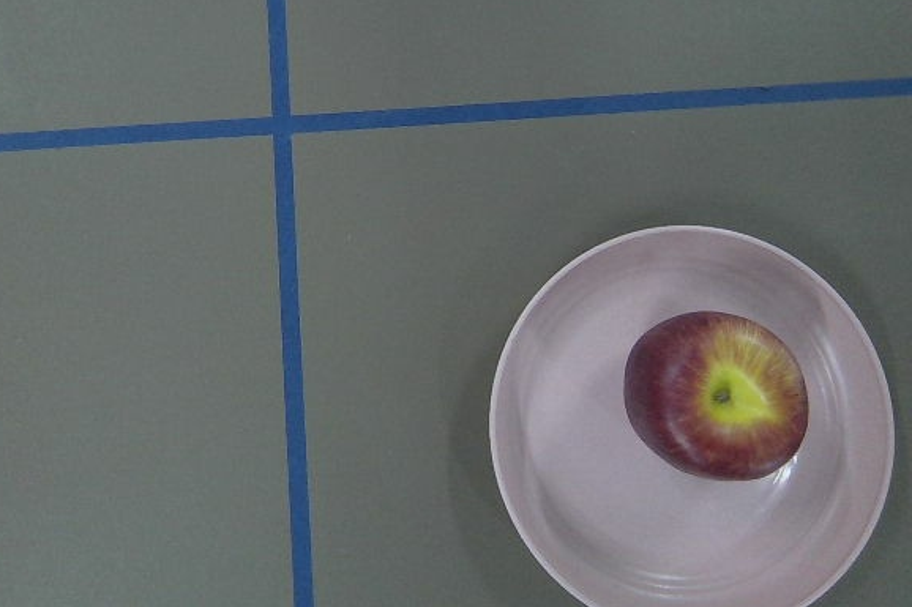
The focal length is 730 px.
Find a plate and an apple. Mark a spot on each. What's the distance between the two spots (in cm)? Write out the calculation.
Plate: pixel (633, 532), depth: about 37.7 cm
Apple: pixel (713, 385), depth: about 32.0 cm
Difference in the image plane: about 8.9 cm
Depth difference = 37.7 - 32.0 = 5.7 cm
Total distance = sqrt(difference in the image plane^2 + depth difference^2) = sqrt(8.9^2 + 5.7^2) = 10.6 cm
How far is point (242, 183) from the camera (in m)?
0.404
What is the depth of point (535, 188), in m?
0.403
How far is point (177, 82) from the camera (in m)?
0.410
